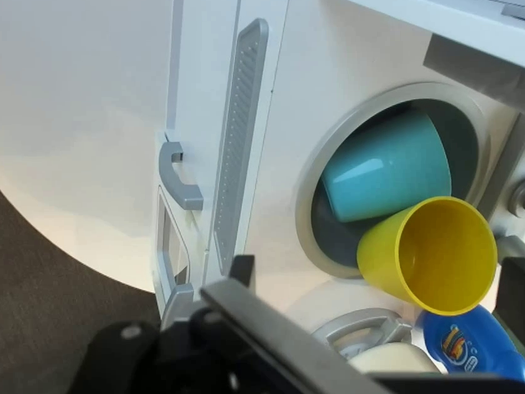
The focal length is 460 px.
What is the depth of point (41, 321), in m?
1.640
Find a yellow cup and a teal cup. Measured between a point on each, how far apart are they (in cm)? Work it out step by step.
Yellow cup: pixel (427, 253), depth ≈ 34.7 cm
Teal cup: pixel (385, 172), depth ≈ 32.0 cm
Difference in the image plane ≈ 7.0 cm
Depth difference = 34.7 - 32.0 = 2.7 cm
Straight-line distance = sqrt(difference in the image plane^2 + depth difference^2) = sqrt(7.0^2 + 2.7^2) = 7.5 cm
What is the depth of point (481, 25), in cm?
14.1
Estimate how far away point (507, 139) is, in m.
0.350
